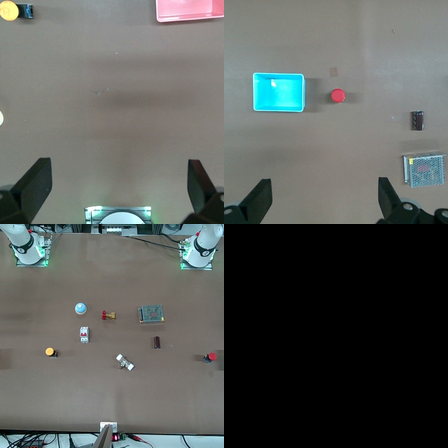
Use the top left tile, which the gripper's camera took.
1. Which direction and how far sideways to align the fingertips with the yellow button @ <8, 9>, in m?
0.244 m to the left, more or less.
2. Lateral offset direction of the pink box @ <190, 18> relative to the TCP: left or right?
The pink box @ <190, 18>? right.
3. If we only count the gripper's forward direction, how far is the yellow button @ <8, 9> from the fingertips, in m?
0.321 m from the fingertips.
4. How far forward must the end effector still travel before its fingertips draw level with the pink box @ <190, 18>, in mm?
Still 371 mm.
